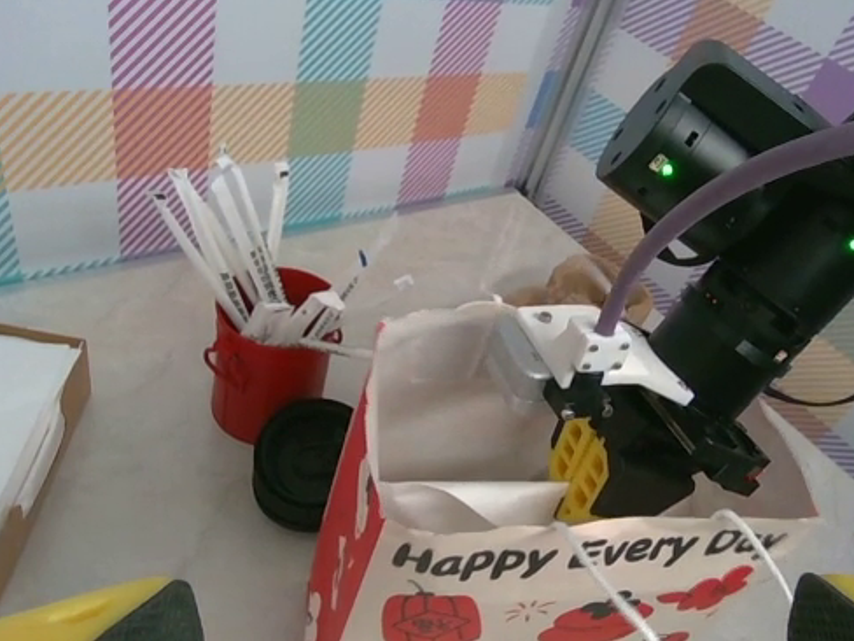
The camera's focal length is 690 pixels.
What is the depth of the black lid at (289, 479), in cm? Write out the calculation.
Physical size ~ 9.4 cm
Edges: (277, 523), (312, 400)
Apparent size = sqrt((312 - 277)**2 + (523 - 400)**2) = 128 px
Depth = focal length * physical size / apparent size = 690 * 9.4 / 128 = 50.7 cm
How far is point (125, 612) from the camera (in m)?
0.077
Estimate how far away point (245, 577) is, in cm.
48.5
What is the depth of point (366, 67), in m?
0.735
